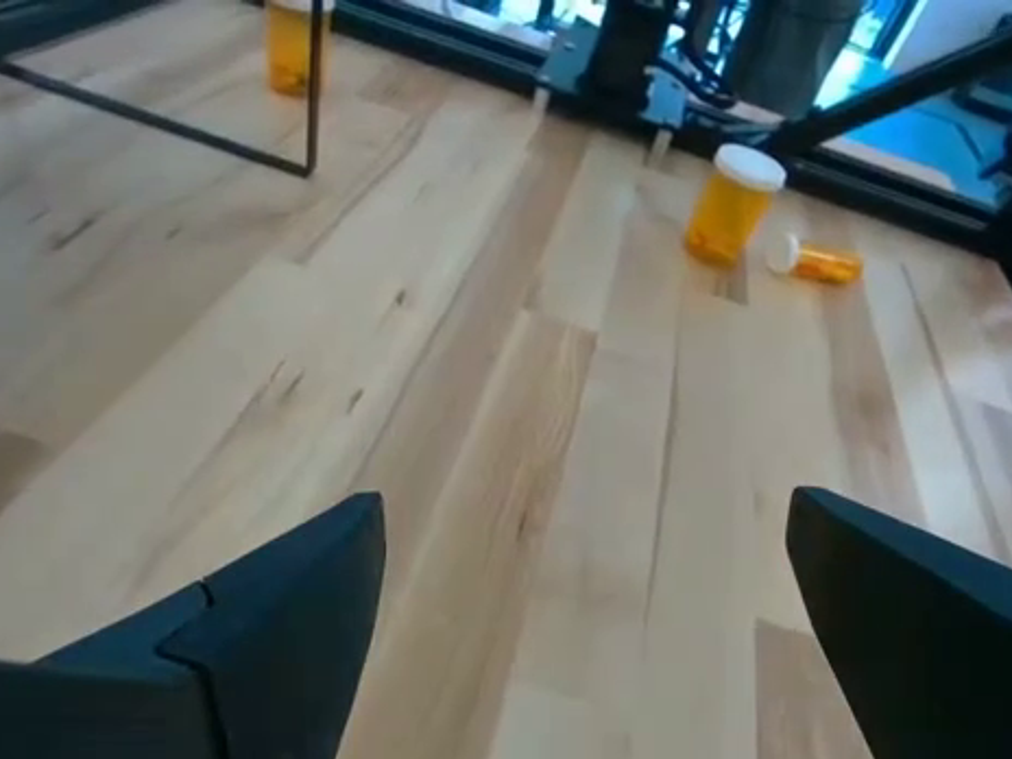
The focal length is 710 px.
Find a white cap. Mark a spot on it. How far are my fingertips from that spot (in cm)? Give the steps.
Where the fingertips would meet: pixel (587, 522), depth ≈ 11.0 cm
White cap: pixel (749, 166), depth ≈ 43.7 cm
Ahead = object depth - fingertip depth = 43.7 - 11.0 = 32.7 cm
Right of the fingertips ≈ 13.1 cm
Down from the fingertips ≈ -16.3 cm
Distance = √(ahead² + right² + down²) = √(32.7² + 13.1² + (-16.3)²) = 38.8 cm
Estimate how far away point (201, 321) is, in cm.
31.3
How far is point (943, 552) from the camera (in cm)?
8.0
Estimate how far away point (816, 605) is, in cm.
9.8
